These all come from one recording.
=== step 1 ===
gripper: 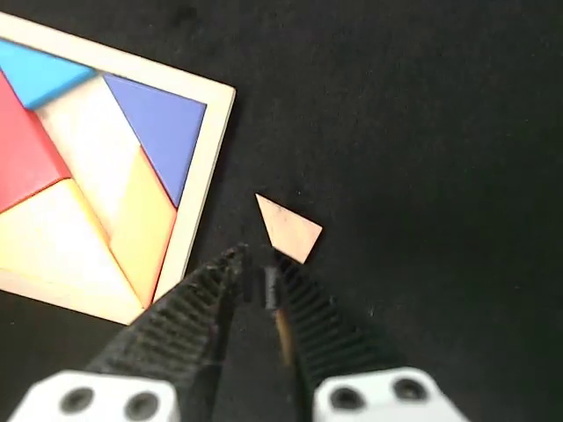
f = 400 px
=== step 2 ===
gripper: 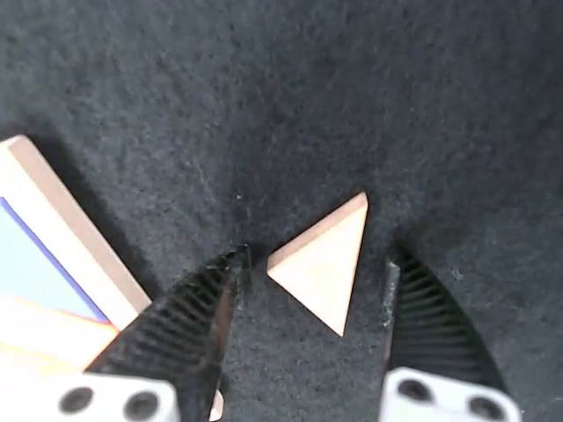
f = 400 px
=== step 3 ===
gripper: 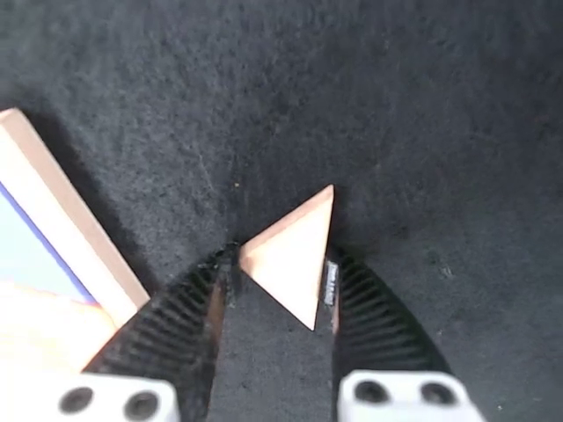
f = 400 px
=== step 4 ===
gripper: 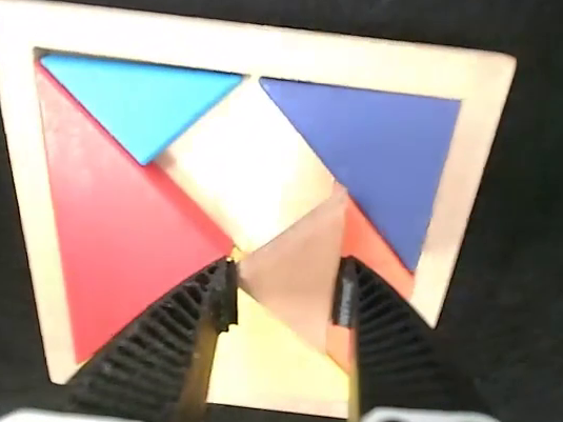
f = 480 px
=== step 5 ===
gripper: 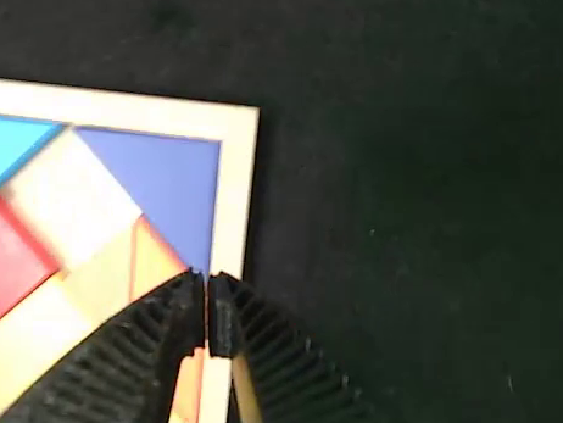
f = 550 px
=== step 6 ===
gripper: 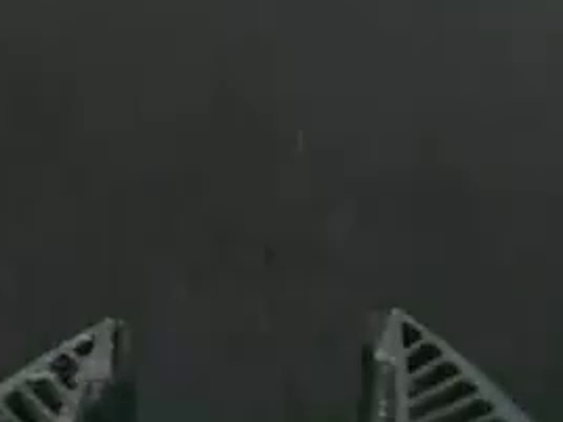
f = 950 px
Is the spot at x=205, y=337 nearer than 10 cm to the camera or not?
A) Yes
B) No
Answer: B
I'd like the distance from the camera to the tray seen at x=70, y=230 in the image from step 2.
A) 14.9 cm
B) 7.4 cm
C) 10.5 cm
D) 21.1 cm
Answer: C
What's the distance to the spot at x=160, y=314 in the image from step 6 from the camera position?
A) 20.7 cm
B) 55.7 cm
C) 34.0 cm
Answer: A
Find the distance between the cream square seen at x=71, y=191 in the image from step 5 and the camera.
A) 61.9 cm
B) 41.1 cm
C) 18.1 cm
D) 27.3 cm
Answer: C
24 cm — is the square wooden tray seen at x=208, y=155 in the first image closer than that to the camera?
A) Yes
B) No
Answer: A
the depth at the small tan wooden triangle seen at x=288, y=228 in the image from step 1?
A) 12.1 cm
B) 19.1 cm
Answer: B
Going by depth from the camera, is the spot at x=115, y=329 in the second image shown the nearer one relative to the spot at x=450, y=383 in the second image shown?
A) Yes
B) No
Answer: B
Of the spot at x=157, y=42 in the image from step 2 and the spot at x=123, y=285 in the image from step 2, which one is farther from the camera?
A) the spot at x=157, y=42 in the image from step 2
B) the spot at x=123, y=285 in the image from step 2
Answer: B
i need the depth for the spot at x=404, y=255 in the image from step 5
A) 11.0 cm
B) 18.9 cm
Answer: B
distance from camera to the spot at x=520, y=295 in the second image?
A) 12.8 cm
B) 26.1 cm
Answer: A
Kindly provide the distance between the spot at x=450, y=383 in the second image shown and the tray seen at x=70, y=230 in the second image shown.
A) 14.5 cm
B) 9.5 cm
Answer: B
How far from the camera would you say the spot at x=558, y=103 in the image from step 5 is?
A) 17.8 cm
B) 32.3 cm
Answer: A
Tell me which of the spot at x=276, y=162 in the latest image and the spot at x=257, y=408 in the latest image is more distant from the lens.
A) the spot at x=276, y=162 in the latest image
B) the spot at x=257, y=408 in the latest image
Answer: A
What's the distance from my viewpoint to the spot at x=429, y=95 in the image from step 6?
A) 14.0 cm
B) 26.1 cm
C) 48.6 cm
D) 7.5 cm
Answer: B
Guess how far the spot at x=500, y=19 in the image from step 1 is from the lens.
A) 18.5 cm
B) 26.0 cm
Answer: A
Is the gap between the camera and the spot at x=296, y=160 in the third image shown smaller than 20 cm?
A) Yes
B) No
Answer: A
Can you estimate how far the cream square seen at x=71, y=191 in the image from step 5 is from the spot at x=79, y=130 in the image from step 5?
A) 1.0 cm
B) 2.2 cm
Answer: B
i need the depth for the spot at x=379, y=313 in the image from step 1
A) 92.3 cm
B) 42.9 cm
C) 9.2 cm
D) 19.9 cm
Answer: D
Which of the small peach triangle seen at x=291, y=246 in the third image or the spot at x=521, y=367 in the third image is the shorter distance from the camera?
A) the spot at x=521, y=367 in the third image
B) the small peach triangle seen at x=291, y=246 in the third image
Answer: B
